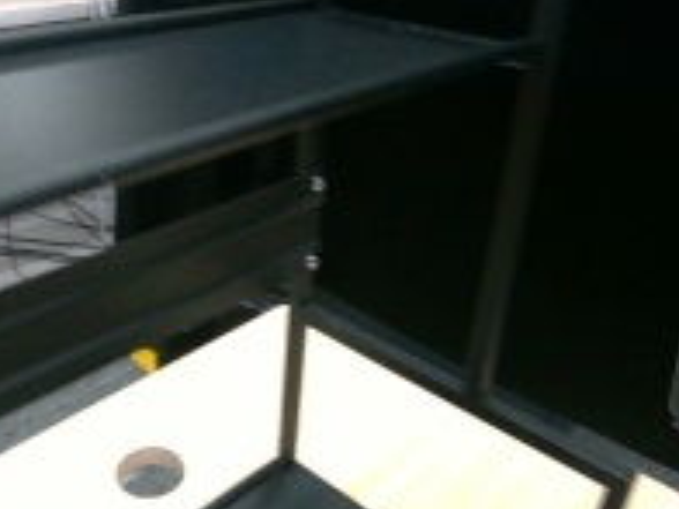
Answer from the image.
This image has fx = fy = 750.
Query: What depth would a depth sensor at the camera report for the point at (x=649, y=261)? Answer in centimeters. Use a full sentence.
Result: The point at (x=649, y=261) lies at roughly 113.3 cm from the camera.
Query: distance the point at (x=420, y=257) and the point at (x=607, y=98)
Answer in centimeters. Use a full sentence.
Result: A string stretched from the point at (x=420, y=257) to the point at (x=607, y=98) would measure 39.9 cm.
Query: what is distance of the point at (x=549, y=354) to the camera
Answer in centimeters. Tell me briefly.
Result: The point at (x=549, y=354) sits 126.7 cm from the camera.
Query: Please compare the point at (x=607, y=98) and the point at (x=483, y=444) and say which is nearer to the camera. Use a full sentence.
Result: Of the point at (x=607, y=98) and the point at (x=483, y=444), the lower depth value goes to the point at (x=483, y=444).
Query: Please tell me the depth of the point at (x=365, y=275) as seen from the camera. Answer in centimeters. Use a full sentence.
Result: Looking through the camera, the point at (x=365, y=275) is about 141.4 cm away.
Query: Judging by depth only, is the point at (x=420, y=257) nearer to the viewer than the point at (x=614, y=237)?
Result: Nope
